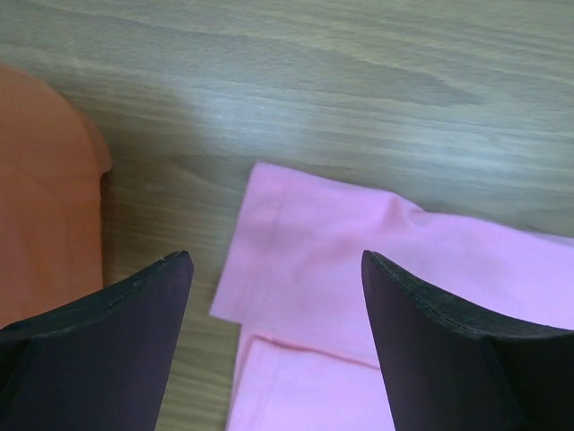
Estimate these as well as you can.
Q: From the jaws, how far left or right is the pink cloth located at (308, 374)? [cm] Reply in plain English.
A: The off-center distance of the pink cloth located at (308, 374) from the gripper centerline is 1.8 centimeters to the right.
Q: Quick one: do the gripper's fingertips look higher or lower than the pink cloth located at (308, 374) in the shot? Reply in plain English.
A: The gripper's fingertips are higher in the shot.
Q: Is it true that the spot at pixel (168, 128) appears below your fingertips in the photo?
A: No.
